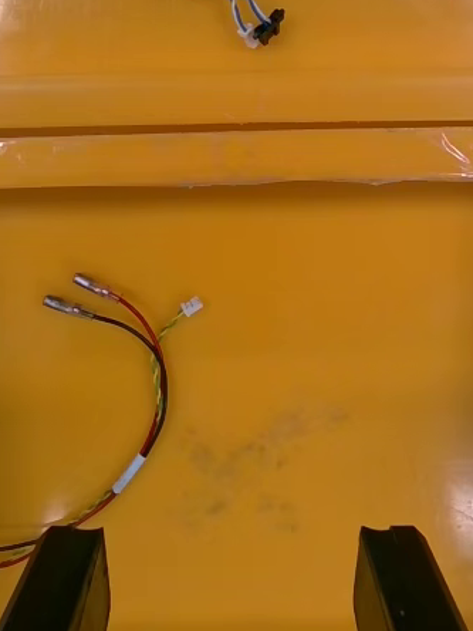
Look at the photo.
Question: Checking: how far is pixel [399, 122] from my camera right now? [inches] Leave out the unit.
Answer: 6.4

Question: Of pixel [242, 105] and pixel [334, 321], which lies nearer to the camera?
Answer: pixel [242, 105]

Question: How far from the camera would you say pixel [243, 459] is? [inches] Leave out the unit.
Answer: 10.7

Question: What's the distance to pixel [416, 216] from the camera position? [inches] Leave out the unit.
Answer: 9.3

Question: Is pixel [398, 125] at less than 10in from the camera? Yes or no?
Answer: Yes

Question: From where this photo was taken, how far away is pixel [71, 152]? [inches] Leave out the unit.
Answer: 6.5

